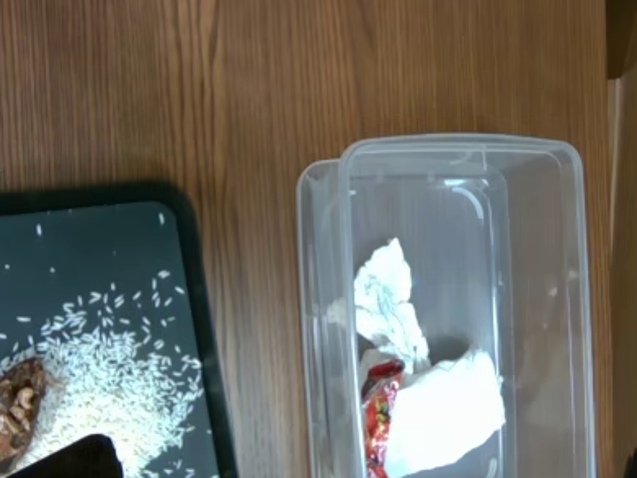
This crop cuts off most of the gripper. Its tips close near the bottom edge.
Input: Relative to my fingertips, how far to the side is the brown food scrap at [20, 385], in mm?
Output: left: 217 mm
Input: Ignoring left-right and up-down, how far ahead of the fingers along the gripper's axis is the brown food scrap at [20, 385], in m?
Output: about 0.187 m
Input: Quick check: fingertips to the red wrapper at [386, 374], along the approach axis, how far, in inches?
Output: about 9.4 in
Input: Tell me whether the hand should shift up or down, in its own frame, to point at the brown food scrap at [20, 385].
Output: down
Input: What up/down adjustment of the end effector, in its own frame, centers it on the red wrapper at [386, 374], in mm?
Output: down: 155 mm
